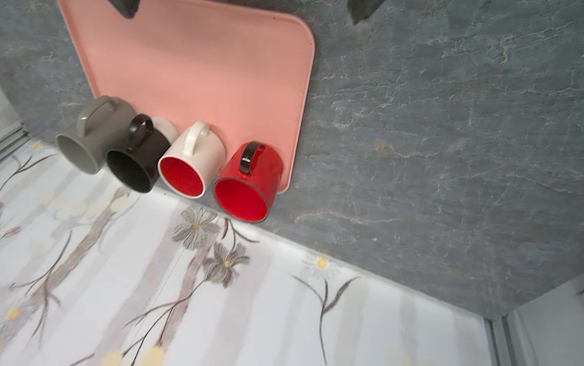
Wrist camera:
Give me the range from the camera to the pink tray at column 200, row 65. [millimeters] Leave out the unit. 355
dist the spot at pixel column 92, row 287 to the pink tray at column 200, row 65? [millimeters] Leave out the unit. 465
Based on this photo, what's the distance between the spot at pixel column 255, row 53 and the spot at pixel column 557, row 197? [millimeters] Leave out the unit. 375
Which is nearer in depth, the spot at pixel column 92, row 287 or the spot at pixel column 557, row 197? spot at pixel column 557, row 197
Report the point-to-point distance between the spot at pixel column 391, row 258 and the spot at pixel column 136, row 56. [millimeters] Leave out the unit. 523
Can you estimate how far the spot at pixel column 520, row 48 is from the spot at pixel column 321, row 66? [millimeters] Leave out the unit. 172
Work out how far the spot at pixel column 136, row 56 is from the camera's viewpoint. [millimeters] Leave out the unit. 371
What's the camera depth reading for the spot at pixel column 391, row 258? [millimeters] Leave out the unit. 522
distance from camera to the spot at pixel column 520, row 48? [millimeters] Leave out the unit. 273
